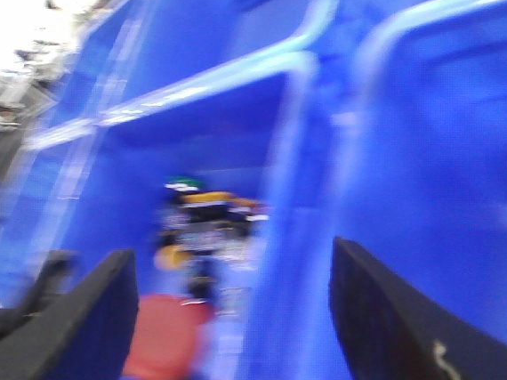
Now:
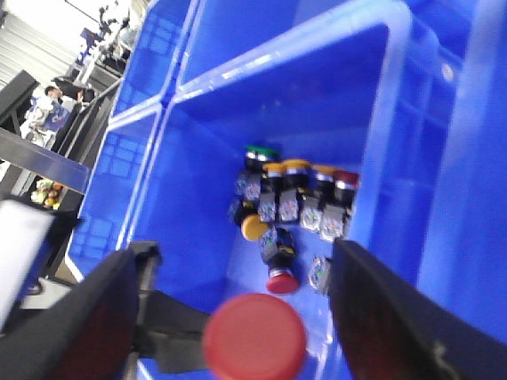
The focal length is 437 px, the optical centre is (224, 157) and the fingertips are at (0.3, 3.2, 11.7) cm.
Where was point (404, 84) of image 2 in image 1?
[306, 126]
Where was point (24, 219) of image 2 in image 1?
out of view
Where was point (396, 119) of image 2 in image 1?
[296, 156]
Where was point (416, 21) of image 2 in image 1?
[324, 72]
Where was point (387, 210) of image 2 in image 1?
[287, 233]
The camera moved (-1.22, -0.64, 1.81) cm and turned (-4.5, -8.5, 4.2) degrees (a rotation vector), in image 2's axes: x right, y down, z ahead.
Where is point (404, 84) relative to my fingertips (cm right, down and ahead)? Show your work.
Same point in image 1: (306, 126)
Lens distortion: small
Without the rotation = (306, 126) rotated by (4.5, 8.5, -4.2) degrees = (373, 81)
Disparity in x = 373 − 404 = -31 px
Pixels from centre = 373 − 224 = 149 px
Depth = (focal length × move right − pixels from centre × move ahead) ÷ disparity = (437 × (-1.22) − 149 × 1.81) ÷ (-31) = (-533.14 − 269.69) ÷ (-31) = -802.83 ÷ (-31) = 25.9 cm
Right of the camera = (x − centre x) × depth ÷ focal length = (404 − 224) × 25.9 ÷ 437 = 10.7 cm
Down from the camera = (y − centre y) × depth ÷ focal length = (84 − 157) × 25.9 ÷ 437 = -4.3 cm
From the fingertips = (right, down, depth) − fingertips = (10.7, -4.3, 25.9) − (0.3, 3.2, 11.7) = (10.4, -7.5, 14.2) cm
Is that point where the fingertips would close? no
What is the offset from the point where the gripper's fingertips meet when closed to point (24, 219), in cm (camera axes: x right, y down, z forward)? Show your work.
Same point in image 1: out of view, so can't triangulate
Depth by eye ≈ 20.3 cm
Right of the camera = (x − centre x) × depth ÷ focal length = (24 − 224) × 20.3 ÷ 437 = -9.3 cm
Down from the camera = (y − centre y) × depth ÷ focal length = (219 − 157) × 20.3 ÷ 437 = 2.9 cm
From the fingertips = (right, down, depth) − fingertips = (-9.3, 2.9, 20.3) − (0.3, 3.2, 11.7) = (-9.6, -0.3, 8.6) cm
Is that point where the fingertips would close? no
